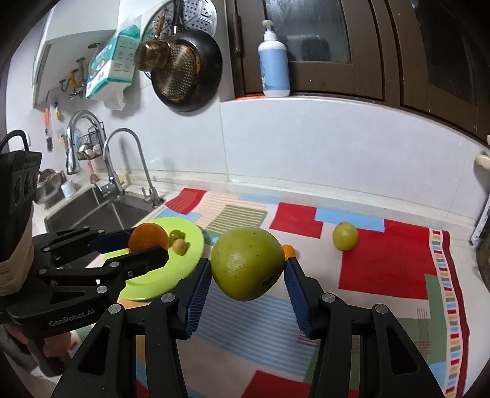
If the photo were flipped horizontally, which side would the lime green plate near (160, 281) be on, right or left?
(A) left
(B) right
-> (B)
Suppose two grippers wait at opposite side edges of the image. Which one, right or left, has the longer reach to the lime green plate near (160, 281)?
(A) left
(B) right
-> (B)
